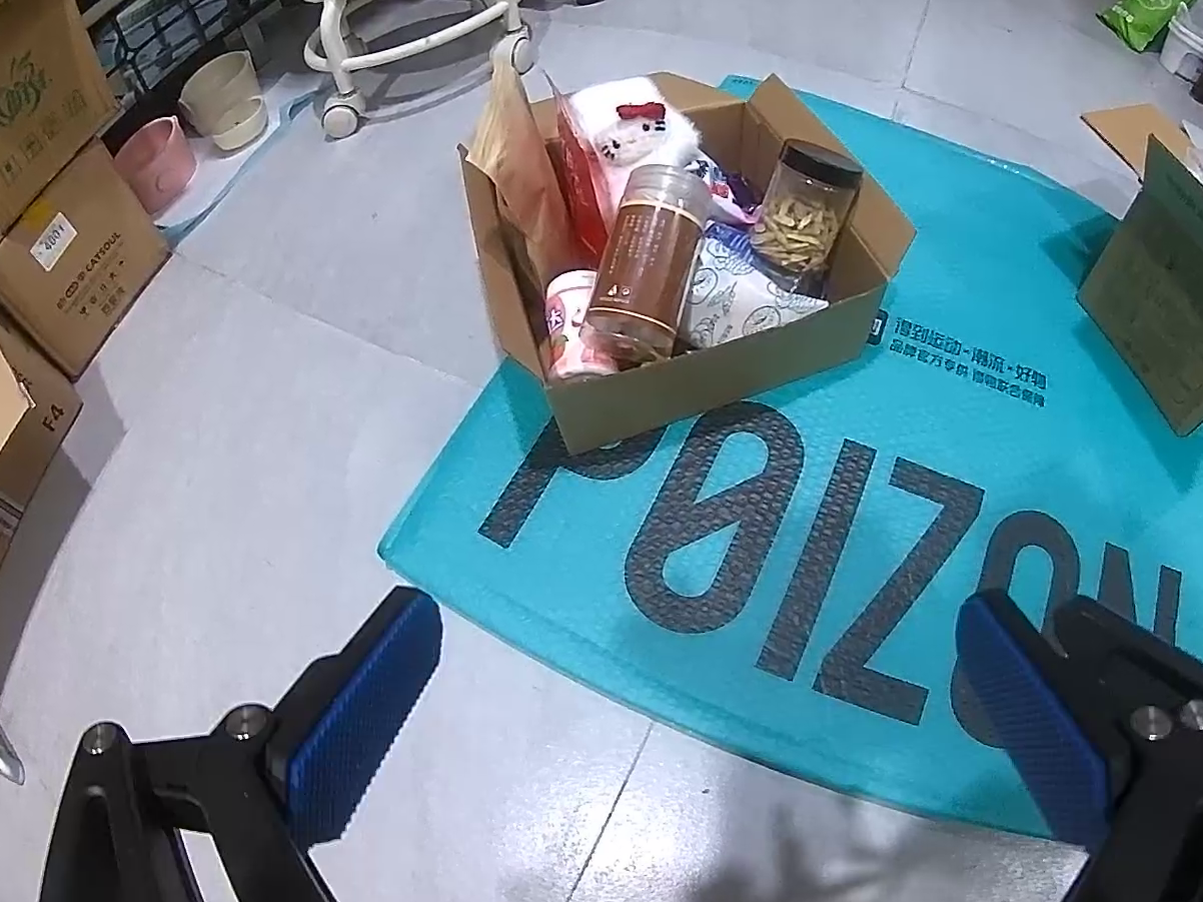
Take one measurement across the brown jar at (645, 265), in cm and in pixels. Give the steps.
Real span ≈ 5.5 cm
Edges: (603, 253), (691, 278)
Apparent span = sqrt((691 - 603)^2 + (278 - 253)^2) = 91 px
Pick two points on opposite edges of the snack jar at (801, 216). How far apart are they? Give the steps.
Real span ≈ 5.9 cm
Edges: (761, 203), (843, 230)
Apparent span = sqrt((843 - 761)^2 + (230 - 203)^2) = 86 px
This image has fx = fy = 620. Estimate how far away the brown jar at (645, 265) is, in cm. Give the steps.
Depth = focal length * real span / apparent span = 620 * 5.5 / 91 = 37.5 cm
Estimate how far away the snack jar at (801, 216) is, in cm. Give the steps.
Depth = focal length * real span / apparent span = 620 * 5.9 / 86 = 42.5 cm
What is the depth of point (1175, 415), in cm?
42.7
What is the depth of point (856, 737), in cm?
33.4
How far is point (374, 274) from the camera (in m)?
0.522
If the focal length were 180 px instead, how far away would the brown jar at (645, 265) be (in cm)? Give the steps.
Depth = focal length * real span / apparent span = 180 * 5.5 / 91 = 10.9 cm
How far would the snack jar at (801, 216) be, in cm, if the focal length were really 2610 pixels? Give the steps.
Depth = focal length * real span / apparent span = 2610 * 5.9 / 86 = 179.1 cm
